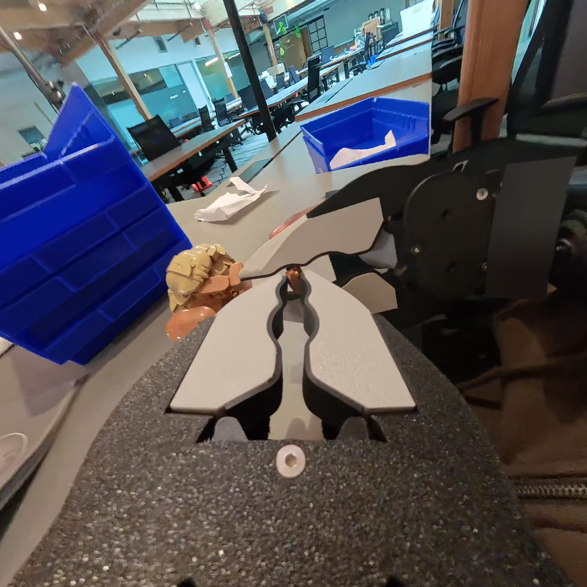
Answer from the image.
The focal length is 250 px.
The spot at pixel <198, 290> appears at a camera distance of 23.3 centimeters.
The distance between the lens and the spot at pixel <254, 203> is 50.6 centimeters.
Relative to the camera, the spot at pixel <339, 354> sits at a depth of 7.8 centimeters.
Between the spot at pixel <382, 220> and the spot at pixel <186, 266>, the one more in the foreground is the spot at pixel <382, 220>.
